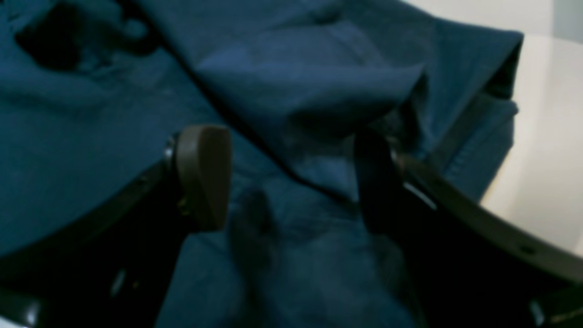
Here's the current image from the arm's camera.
(1) how far apart the surface at 181,165 and the surface at 326,37
[mm] Roughly is fine.
Solution: about 95mm
(2) In terms of distance to the camera, which is greater: the surface at 160,44 or the surface at 181,165?
Solution: the surface at 160,44
(3) Estimate the distance between the camera and the surface at 326,37. [mm] Roughly is fine.
Solution: about 124mm
(4) depth from camera for the surface at 253,94
[mm] Roughly is fine.
Solution: about 108mm
(5) Estimate how far from the lens the surface at 545,184 is. [mm] Roughly is fine.
Solution: about 164mm
